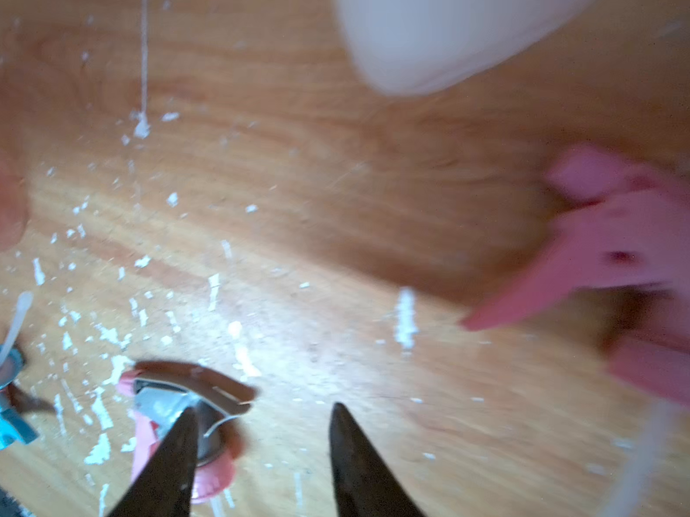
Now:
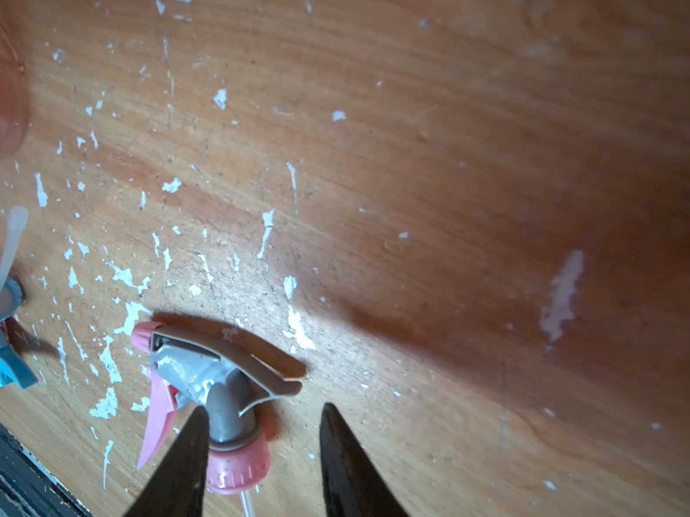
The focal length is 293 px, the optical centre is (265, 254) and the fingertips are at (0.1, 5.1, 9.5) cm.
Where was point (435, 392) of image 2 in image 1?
[345, 397]
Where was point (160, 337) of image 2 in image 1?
[141, 382]
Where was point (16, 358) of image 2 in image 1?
[18, 419]
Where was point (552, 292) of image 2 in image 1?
[399, 315]
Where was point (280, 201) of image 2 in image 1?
[221, 267]
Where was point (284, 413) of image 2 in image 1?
[243, 432]
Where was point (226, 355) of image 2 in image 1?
[193, 389]
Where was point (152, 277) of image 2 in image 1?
[132, 333]
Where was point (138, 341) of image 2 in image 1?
[124, 387]
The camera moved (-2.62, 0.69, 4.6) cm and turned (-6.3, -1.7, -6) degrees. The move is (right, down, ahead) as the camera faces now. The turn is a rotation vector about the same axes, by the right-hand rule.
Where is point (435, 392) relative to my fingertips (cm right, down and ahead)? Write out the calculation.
In image 1: (345, 397)
Lens distortion: small
With the camera's turn undone = (345, 397) rotated by (6.3, 1.7, 6) degrees = (337, 368)
Disparity in x = 337 - 435 = -98 px
Pixels from centre = 337 - 265 = 72 px
Depth = (focal length * move right - pixels from centre * move ahead) / disparity = (293 * (-2.62) - 72 * 4.6) / (-98) = (-767.66 - 331.2) / (-98) = -1098.86 / (-98) = 11.2 cm
Right of the camera: about 6.5 cm
Down from the camera: about 4.9 cm
Offset = (right, down, depth) - fingertips = (6.5, 4.9, 11.2) - (0.1, 5.1, 9.5) = (6.4, -0.2, 1.7) cm
Is that point where the fingertips would close? no
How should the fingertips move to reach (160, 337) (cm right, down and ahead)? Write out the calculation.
In image 1: (141, 382)
Lens distortion: small, but non-square pixels can throw off triangulation
Estimated depth: about 14.9 cm
Right of the camera: about -5.4 cm
Down from the camera: about 4.0 cm
Offset = (right, down, depth) - fingertips = (-5.4, 4.0, 14.9) - (0.1, 5.1, 9.5) = (-5.5, -1.1, 5.4) cm
Is that point where the fingertips would close? no
